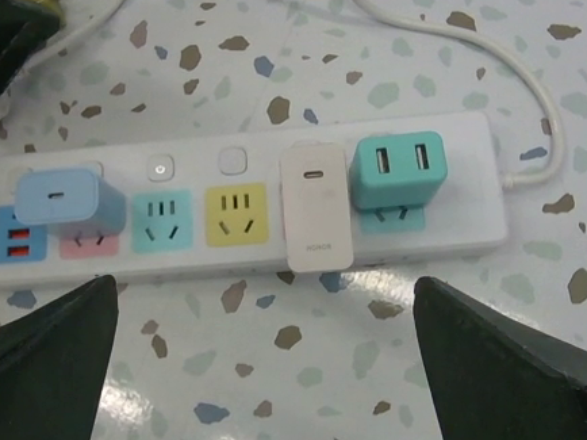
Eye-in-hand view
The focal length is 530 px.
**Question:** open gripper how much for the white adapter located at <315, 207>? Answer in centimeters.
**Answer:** 3 centimeters

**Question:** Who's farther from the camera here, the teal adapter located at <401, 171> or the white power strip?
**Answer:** The white power strip

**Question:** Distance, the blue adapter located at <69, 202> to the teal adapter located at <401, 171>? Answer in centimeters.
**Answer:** 16 centimeters

